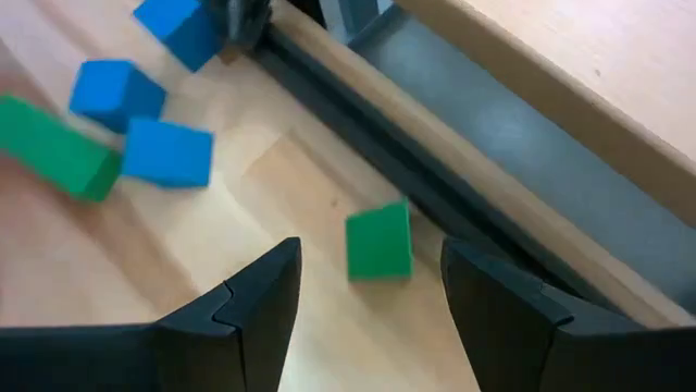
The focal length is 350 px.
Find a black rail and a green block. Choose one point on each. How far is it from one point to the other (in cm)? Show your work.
Black rail: pixel (436, 163), depth ≈ 16.2 cm
Green block: pixel (378, 242), depth ≈ 15.7 cm
Gap across the image ≈ 4.4 cm
Depth gap = 16.2 − 15.7 = 0.5 cm
Distance = √(gap across the image² + depth gap²) = √(4.4² + 0.5²) = 4.4 cm
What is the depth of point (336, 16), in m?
0.197
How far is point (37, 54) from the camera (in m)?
0.239
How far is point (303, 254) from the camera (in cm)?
17.3
